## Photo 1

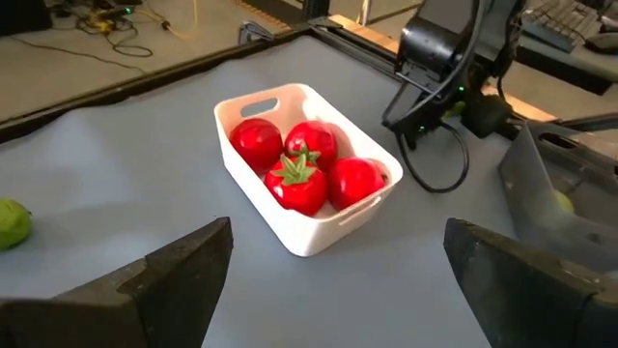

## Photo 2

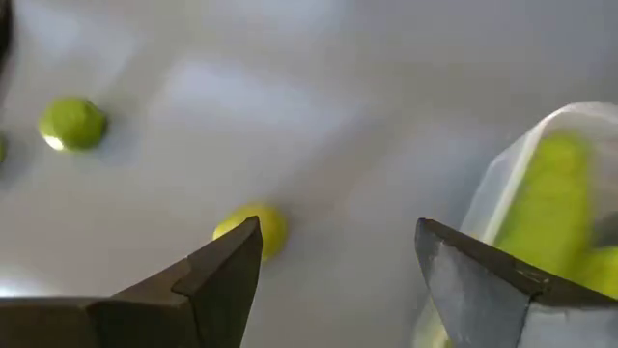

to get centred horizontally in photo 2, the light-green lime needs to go right.
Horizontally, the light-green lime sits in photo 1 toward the left.
